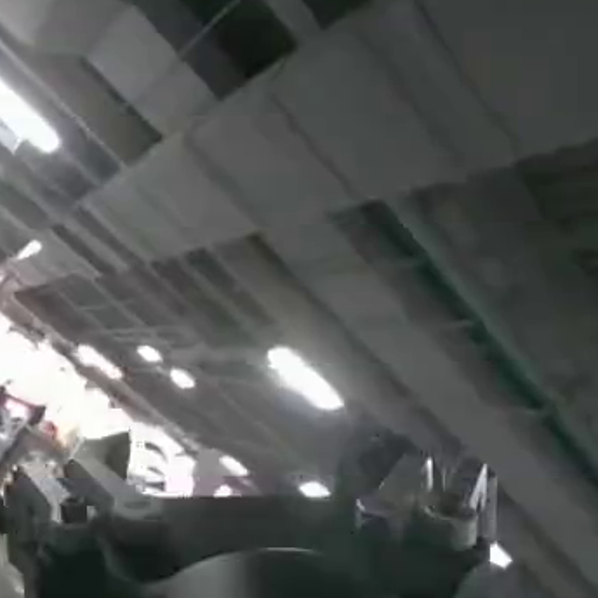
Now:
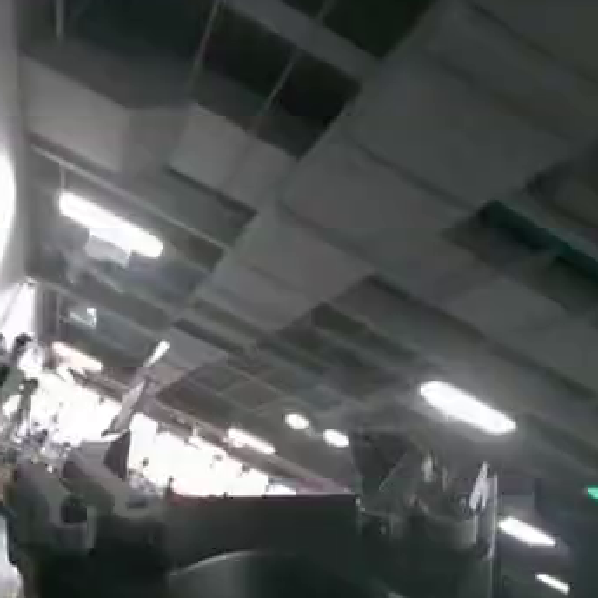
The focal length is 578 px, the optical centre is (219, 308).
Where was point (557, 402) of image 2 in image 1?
[379, 393]
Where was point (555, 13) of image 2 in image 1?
[486, 41]
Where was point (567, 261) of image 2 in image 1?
[425, 273]
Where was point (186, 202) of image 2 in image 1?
[95, 105]
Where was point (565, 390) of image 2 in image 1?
[389, 385]
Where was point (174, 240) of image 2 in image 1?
[72, 141]
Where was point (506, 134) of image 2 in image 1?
[411, 140]
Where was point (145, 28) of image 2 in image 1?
out of view
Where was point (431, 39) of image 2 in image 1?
[375, 24]
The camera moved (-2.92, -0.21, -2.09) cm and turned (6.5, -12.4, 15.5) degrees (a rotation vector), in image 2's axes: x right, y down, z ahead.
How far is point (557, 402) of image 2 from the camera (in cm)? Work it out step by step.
Same point in image 1: (379, 393)
Lens distortion: small
With the camera's turn undone = (379, 393) rotated by (-6.5, 12.4, -15.5) degrees = (557, 402)
Parallax in x = 557 - 557 = 0 px, too small to triangulate
Depth by eye ≈ 616.5 cm
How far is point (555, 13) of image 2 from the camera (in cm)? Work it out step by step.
Same point in image 1: (486, 41)
Lens distortion: small
With the camera's turn undone = (486, 41) rotated by (-6.5, 12.4, -15.5) degrees = (552, 9)
Parallax in y = 9 - 13 = -4 px, too small to triangulate
Depth by eye ≈ 246.6 cm
